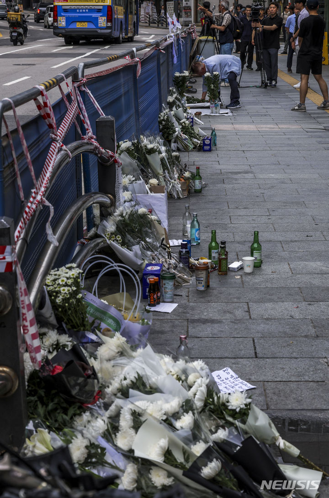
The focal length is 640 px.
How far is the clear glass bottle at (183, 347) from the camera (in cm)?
372.1
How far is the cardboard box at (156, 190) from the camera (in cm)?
689.8
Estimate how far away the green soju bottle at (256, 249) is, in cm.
581.2
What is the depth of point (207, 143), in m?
11.08
